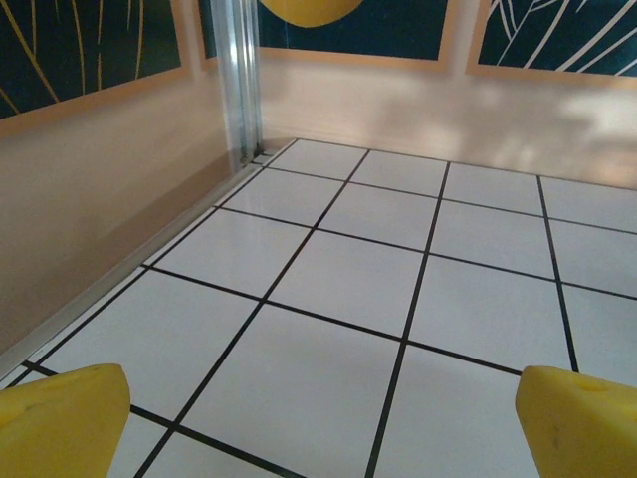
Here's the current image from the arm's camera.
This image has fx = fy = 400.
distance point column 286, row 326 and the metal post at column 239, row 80 35.2 centimeters
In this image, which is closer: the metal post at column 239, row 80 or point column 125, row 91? Point column 125, row 91
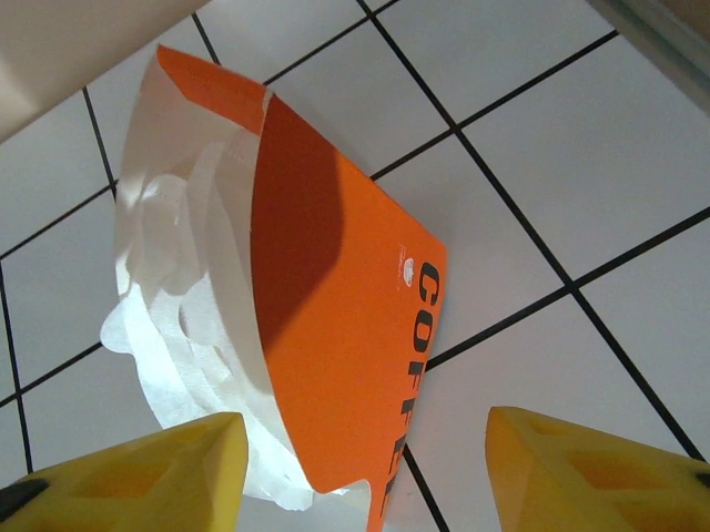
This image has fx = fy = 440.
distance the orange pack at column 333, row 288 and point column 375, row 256 2.6 centimeters
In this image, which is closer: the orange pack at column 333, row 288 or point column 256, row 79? The orange pack at column 333, row 288
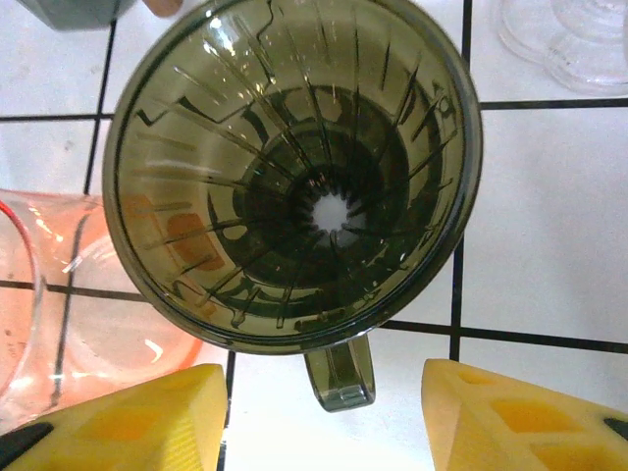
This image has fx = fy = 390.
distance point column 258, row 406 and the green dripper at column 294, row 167 10.9 centimeters
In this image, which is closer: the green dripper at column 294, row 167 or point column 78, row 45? The green dripper at column 294, row 167
